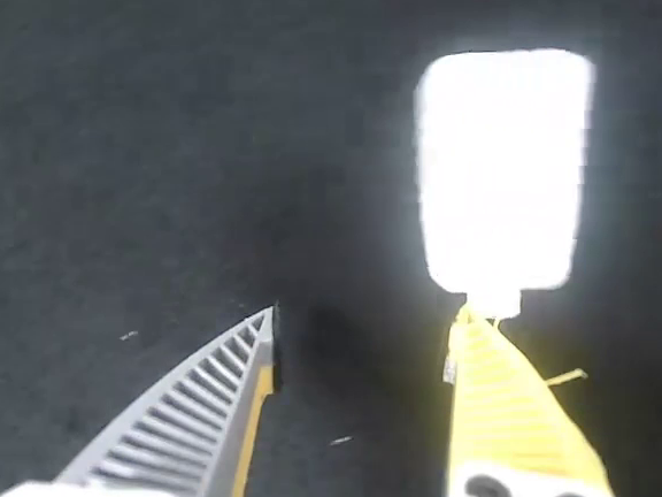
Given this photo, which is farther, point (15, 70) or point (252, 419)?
point (15, 70)

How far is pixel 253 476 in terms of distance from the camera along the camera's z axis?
0.132m

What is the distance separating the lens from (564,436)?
8.5 cm

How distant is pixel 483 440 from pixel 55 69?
13.7cm

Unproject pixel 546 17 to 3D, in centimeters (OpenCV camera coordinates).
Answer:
(5.4, -5.7, 13.1)

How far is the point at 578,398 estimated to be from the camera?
0.127 meters

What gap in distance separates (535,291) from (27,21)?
0.494 ft

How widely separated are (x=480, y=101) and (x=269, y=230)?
0.062 metres

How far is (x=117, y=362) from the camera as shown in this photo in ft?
0.446

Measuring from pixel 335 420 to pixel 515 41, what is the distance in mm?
105

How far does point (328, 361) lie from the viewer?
0.433 ft

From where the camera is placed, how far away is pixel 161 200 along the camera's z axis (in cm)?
13.7

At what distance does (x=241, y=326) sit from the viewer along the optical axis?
0.113 meters

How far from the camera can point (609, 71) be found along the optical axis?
0.129m

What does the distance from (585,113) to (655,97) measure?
17mm

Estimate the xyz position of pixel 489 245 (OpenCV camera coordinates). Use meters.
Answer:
(0.039, -0.001, 0.130)

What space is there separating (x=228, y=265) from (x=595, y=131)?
3.84 inches

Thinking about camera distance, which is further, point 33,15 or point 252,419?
point 33,15

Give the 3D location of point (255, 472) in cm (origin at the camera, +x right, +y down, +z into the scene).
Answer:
(-1.9, 5.6, 13.2)

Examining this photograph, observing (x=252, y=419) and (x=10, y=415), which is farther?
(x=10, y=415)

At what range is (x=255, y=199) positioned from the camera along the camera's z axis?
135 mm
